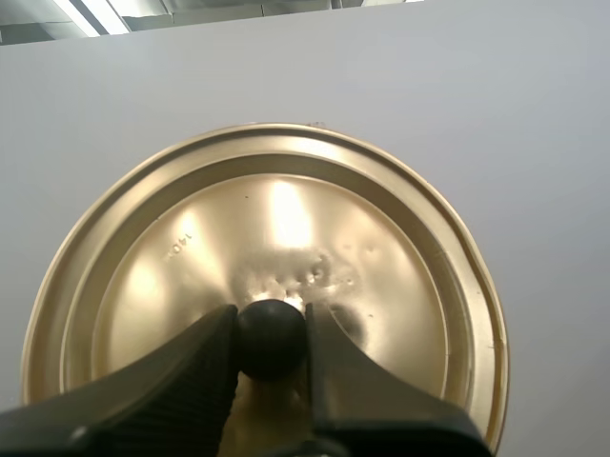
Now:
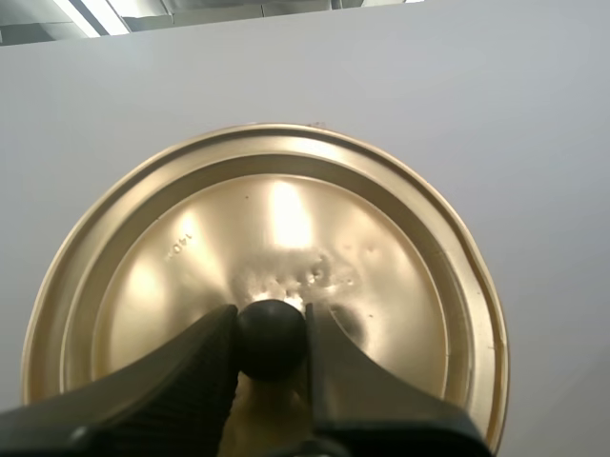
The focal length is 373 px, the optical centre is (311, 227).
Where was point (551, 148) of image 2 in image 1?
[552, 147]
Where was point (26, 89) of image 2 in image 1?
[25, 88]
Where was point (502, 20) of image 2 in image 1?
[503, 19]
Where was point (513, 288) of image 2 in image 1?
[513, 288]
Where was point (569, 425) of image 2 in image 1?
[570, 425]
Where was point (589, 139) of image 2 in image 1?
[590, 138]
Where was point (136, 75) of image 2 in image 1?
[136, 75]
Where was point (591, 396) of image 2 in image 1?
[592, 396]
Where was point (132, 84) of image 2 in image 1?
[132, 83]
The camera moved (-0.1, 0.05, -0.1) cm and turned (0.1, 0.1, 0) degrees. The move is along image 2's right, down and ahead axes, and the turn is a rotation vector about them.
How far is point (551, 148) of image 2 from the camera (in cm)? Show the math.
Same point in image 1: (552, 147)
Lens distortion: small
Corrected for the turn = (552, 147) rotated by (-0.1, -0.1, 0) degrees = (551, 148)
Disparity in x = 551 - 551 = 0 px, too small to triangulate
Depth ≈ 39.8 cm
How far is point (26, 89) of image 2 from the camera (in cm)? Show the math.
Same point in image 1: (25, 88)
Lens distortion: small
Corrected for the turn = (25, 88) rotated by (-0.1, -0.1, 0) degrees = (24, 89)
Disparity in x = 24 - 26 = -2 px, too small to triangulate
Depth ≈ 34.8 cm
